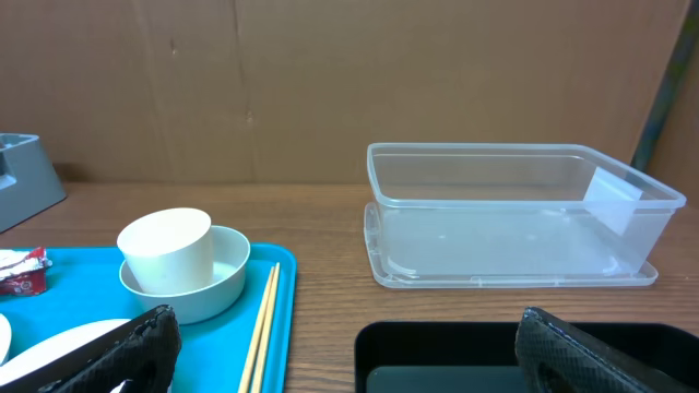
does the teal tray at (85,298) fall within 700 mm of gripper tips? yes
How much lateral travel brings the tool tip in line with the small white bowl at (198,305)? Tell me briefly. Close to 136 mm left.
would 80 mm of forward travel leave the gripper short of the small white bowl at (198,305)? yes
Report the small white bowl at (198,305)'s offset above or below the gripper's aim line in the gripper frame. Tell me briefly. Move the gripper 153 mm down.
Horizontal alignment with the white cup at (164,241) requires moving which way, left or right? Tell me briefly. Should be left.
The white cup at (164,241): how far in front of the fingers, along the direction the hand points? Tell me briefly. About 194 mm, forward only.
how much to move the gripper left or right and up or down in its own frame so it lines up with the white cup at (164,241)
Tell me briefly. It's 163 mm left and 96 mm down.
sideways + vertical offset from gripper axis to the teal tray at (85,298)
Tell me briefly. Go 272 mm left and 178 mm down.
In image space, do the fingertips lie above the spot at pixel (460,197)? No.
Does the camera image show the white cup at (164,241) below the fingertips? No.
